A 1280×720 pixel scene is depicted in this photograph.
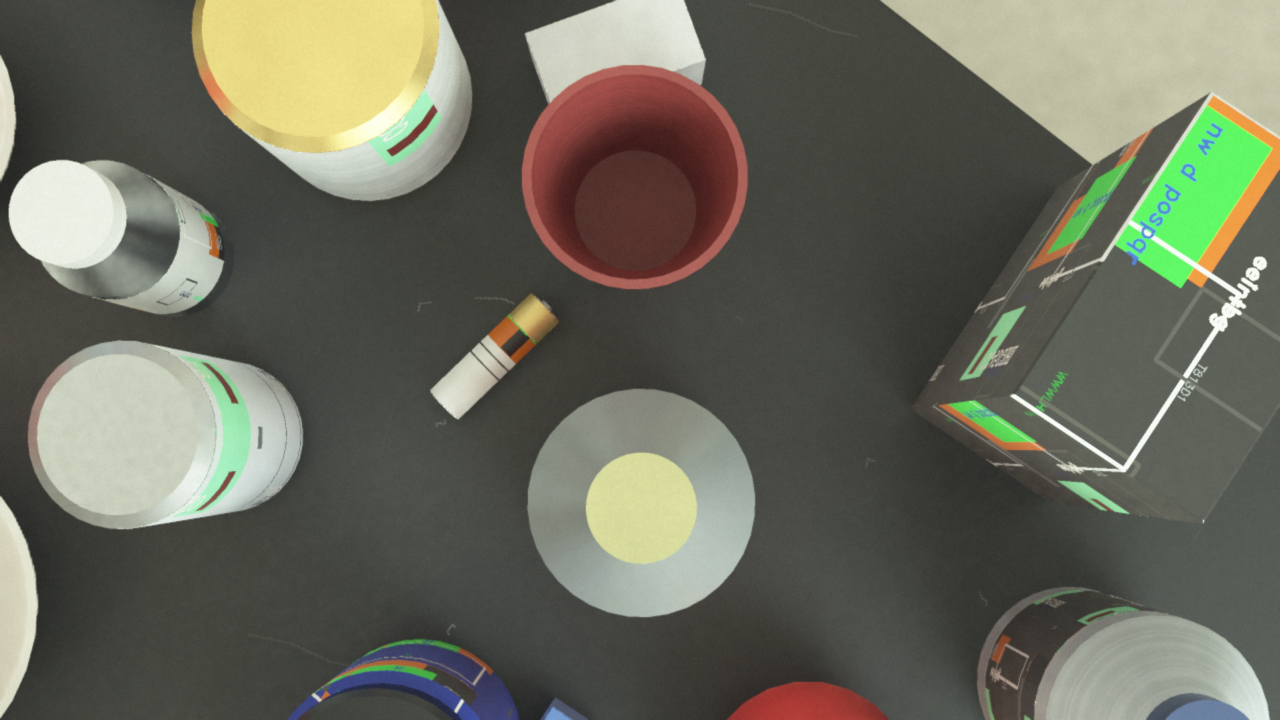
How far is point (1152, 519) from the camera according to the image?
61.5cm

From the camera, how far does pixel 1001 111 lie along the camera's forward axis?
622 millimetres

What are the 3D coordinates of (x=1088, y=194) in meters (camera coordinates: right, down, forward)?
(0.141, -0.052, 0.541)

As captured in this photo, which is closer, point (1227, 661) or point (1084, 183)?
point (1227, 661)

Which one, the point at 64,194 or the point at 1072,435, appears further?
the point at 64,194

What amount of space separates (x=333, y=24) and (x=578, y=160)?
11.3 cm

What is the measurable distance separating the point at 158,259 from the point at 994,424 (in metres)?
0.260

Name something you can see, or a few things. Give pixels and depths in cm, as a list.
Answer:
- battery (494, 356): 60.3 cm
- bottle (122, 236): 51.3 cm

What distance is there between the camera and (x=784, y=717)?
0.558 m

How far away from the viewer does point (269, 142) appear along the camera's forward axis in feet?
1.686

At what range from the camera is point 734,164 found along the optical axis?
542 mm

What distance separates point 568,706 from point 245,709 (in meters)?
0.114

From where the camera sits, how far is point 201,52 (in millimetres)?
513

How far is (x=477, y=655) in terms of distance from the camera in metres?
0.612

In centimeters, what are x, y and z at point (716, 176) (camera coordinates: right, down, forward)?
(2.5, -6.1, 57.2)

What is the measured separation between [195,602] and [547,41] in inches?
9.19

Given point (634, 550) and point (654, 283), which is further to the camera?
point (654, 283)

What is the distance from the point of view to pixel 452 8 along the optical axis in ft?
2.046
